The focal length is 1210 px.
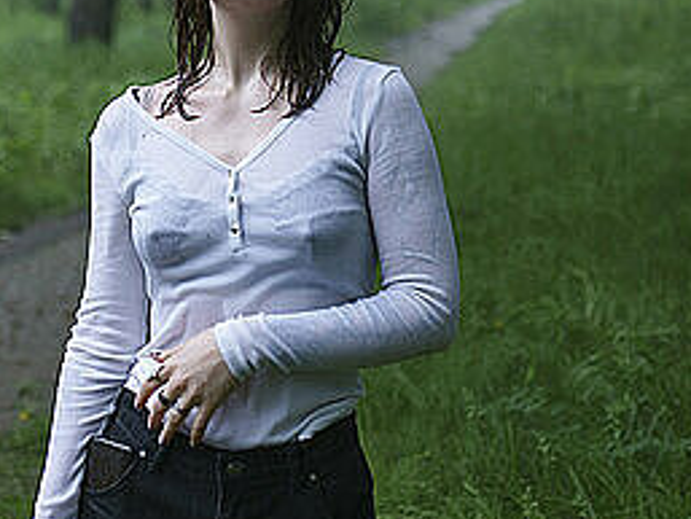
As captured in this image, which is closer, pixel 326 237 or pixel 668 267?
pixel 326 237

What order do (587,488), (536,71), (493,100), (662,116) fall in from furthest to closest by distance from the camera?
1. (536,71)
2. (493,100)
3. (662,116)
4. (587,488)

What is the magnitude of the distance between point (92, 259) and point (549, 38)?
676 inches

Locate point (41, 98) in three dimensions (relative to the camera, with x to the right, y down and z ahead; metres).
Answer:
(-3.51, -1.86, 13.77)

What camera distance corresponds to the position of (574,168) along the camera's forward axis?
8593 millimetres

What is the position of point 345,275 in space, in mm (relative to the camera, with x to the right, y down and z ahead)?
(-1, 24, 1877)

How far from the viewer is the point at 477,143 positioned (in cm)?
972

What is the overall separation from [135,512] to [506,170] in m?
7.06

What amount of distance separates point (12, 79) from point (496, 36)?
9.23 m

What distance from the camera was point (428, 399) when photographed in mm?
5086

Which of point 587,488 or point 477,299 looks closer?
point 587,488

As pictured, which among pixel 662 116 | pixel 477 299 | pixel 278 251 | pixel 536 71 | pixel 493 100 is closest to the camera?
pixel 278 251

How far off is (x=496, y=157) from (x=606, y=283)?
3.08 meters

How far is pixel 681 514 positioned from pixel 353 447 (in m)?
2.37

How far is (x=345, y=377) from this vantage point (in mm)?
1947

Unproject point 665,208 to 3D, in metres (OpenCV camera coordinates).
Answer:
(1.98, -0.32, 7.56)

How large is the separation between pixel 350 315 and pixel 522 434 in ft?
9.78

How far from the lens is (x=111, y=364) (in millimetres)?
2028

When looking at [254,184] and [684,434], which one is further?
[684,434]

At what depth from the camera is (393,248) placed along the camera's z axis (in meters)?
1.86

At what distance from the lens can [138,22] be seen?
21848 millimetres

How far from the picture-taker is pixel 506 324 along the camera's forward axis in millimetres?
5892

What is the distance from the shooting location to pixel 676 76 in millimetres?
12447
